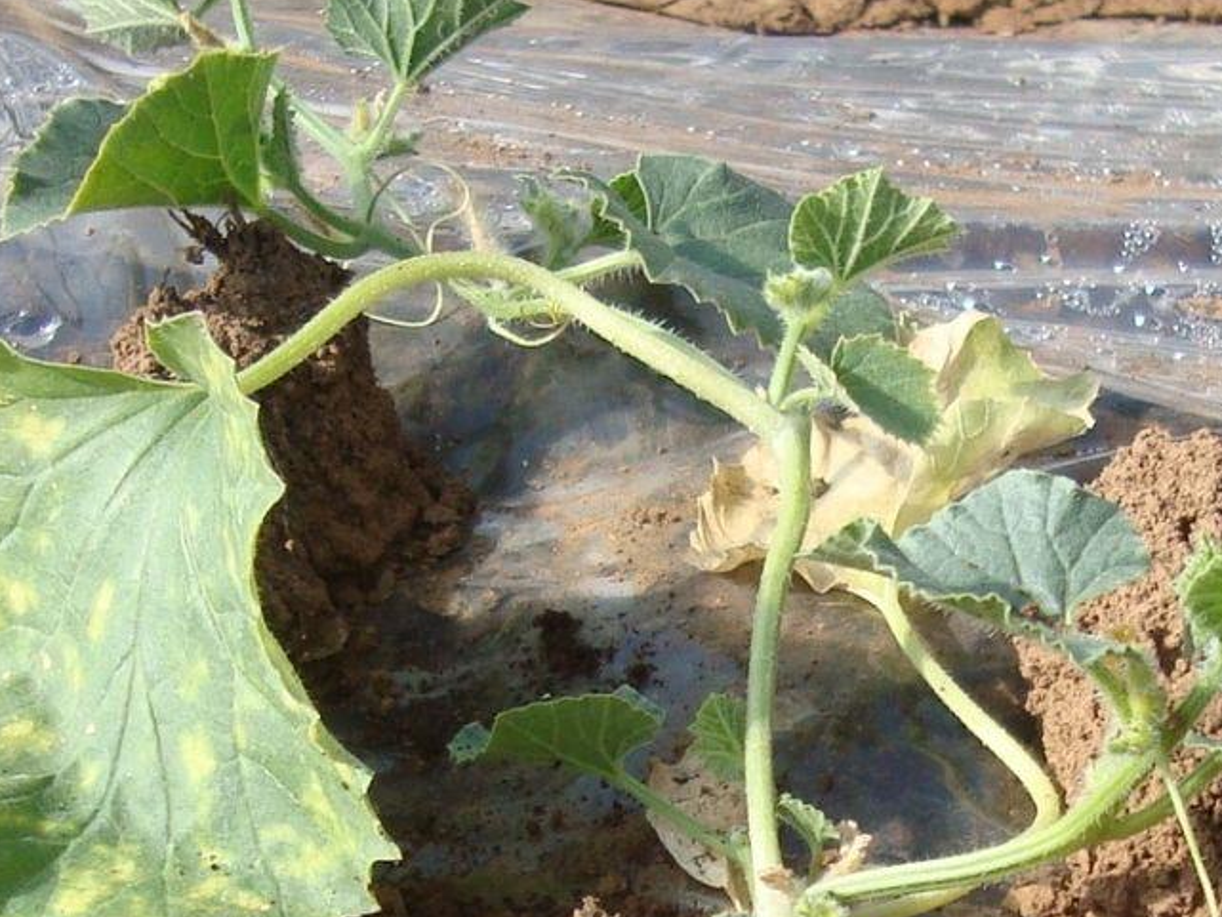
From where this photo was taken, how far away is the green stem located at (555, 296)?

Approximately 52.6 centimeters

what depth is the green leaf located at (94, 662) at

Approximately 50.4 centimeters

